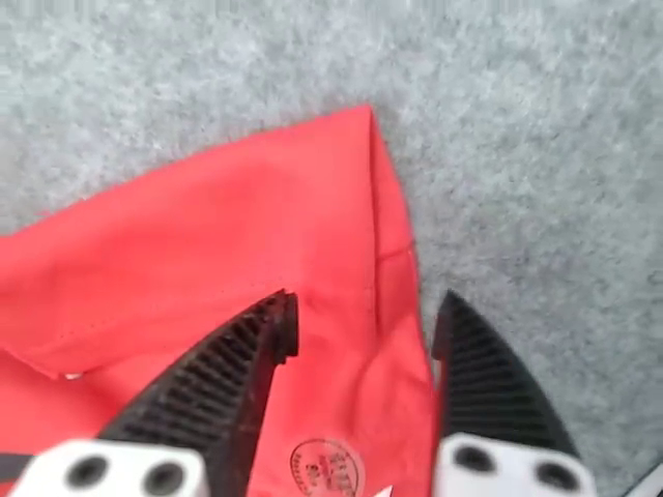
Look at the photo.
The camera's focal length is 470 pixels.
Which has the larger distance to the camera, the surface at (x=399, y=470) or the surface at (x=555, y=68)?
(A) the surface at (x=555, y=68) (B) the surface at (x=399, y=470)
-> B
Which one is farther, camera-wise: the surface at (x=181, y=282) or the surface at (x=255, y=352)?
(A) the surface at (x=255, y=352) (B) the surface at (x=181, y=282)
-> B
How far into the scene is the surface at (x=645, y=107), counting from the camera?
(A) 21.2 centimetres (B) 12.3 centimetres (C) 36.8 centimetres (D) 63.6 centimetres
-> B
In this picture, how far from the camera is the surface at (x=350, y=237)?
(A) 13.0 centimetres (B) 20.1 centimetres (C) 31.1 centimetres
-> A
how far away is the surface at (x=343, y=191) from the camera in this shot
(A) 23.0 centimetres (B) 12.6 centimetres
-> B
